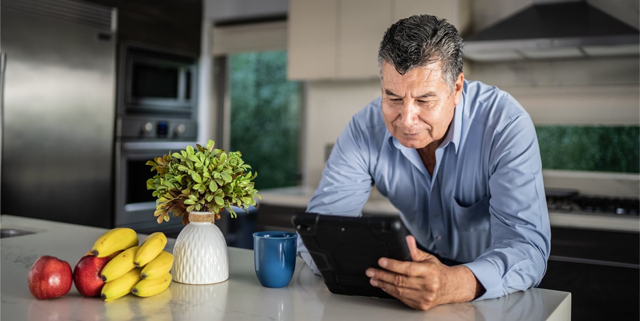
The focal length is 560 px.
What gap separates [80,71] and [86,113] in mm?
253

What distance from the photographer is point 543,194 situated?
139 cm

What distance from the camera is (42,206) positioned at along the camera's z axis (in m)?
3.29

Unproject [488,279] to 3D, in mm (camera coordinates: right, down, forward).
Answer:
(348, 246, 1168)

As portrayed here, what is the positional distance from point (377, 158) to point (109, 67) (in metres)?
2.45

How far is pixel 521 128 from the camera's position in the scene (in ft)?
4.74

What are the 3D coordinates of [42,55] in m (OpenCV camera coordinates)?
(-1.58, -0.60, 3.22)

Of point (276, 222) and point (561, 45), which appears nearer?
point (561, 45)

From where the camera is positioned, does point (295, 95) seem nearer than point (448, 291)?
No

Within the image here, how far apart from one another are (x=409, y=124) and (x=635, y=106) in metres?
2.39

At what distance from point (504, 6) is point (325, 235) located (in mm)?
2853

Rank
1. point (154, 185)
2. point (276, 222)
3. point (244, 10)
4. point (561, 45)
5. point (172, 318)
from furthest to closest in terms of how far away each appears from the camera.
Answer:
1. point (244, 10)
2. point (276, 222)
3. point (561, 45)
4. point (154, 185)
5. point (172, 318)

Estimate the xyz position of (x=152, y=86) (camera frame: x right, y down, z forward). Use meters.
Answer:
(-1.12, -0.50, 3.79)

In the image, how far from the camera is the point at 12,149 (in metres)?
3.14

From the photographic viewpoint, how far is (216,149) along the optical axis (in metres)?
1.25

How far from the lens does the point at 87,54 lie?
344 centimetres

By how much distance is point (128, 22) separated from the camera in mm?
3658

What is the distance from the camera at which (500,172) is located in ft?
4.55

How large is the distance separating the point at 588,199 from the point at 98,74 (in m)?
2.91

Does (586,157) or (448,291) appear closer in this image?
(448,291)

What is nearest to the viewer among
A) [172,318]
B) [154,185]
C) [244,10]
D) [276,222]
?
[172,318]

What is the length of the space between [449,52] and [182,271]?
801 mm

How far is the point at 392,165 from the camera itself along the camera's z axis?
66.6 inches
